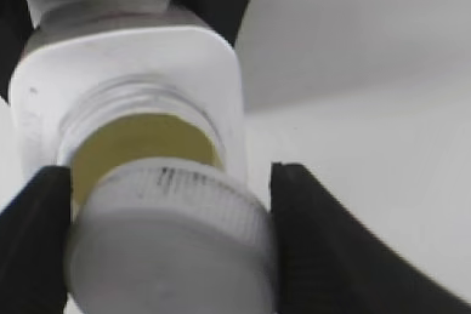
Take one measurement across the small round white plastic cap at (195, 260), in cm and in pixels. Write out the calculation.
Real size: about 3.6 cm
Edge pixels: (66, 260), (276, 260)
Size in the image = 276 - 66 = 210 px
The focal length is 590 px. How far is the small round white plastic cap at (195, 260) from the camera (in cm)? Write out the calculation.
Distance from the camera = focal length * real size / size in the image = 590 * 3.6 / 210 = 10.1 cm
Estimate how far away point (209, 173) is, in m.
0.105
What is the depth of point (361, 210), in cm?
25.8
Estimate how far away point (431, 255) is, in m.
0.265
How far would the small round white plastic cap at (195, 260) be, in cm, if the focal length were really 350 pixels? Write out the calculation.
Distance from the camera = focal length * real size / size in the image = 350 * 3.6 / 210 = 6.0 cm
